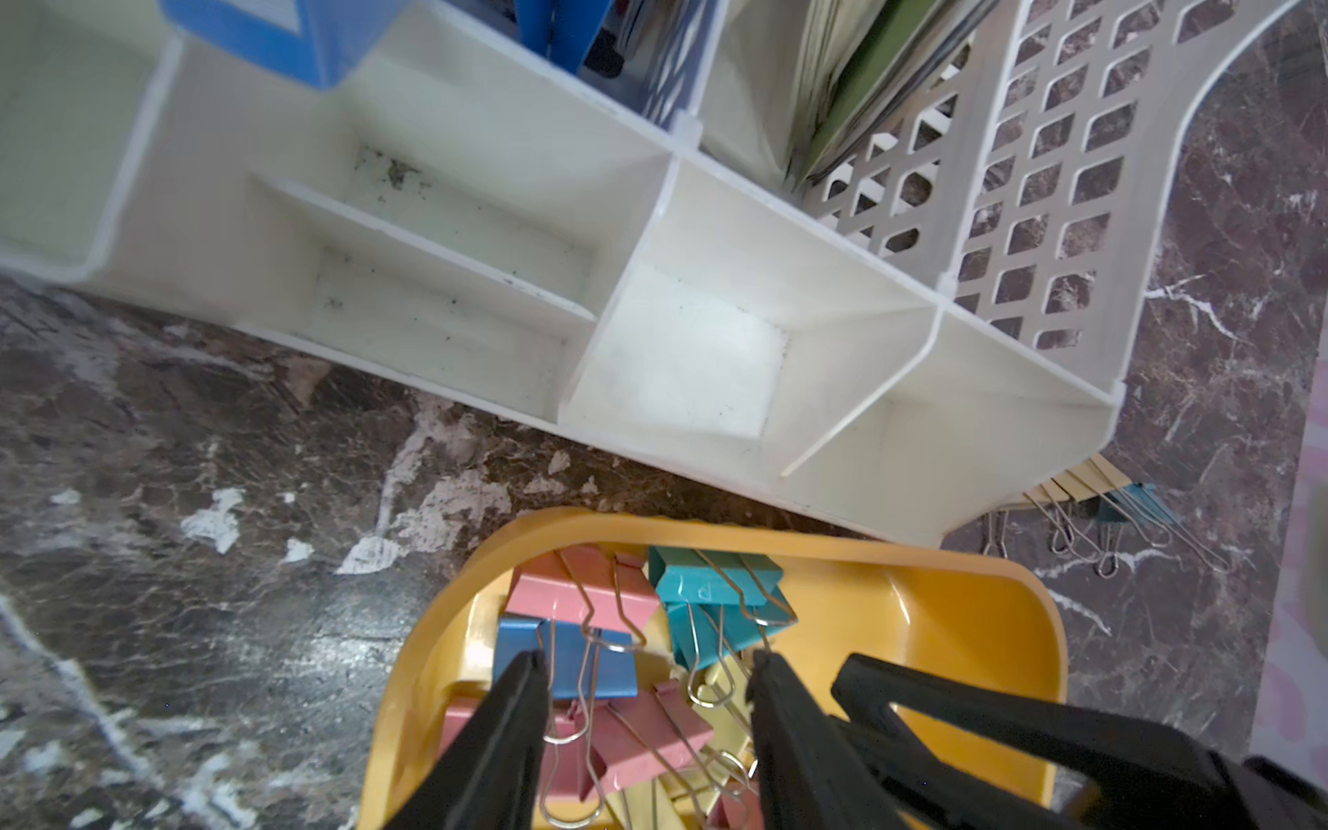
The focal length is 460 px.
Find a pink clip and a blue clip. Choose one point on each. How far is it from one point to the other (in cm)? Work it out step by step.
Pink clip: pixel (633, 727), depth ~ 17.0 cm
Blue clip: pixel (523, 632), depth ~ 16.6 cm
Offset across the image ~ 5.2 cm
Depth offset = 17.0 - 16.6 = 0.4 cm
Total distance = sqrt(offset across the image**2 + depth offset**2) = sqrt(5.2**2 + 0.4**2) = 5.2 cm
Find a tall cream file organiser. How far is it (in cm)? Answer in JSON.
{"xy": [624, 254], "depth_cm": 11.3}
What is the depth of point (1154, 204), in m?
0.152
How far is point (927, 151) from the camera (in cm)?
14.1
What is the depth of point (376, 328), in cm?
14.7
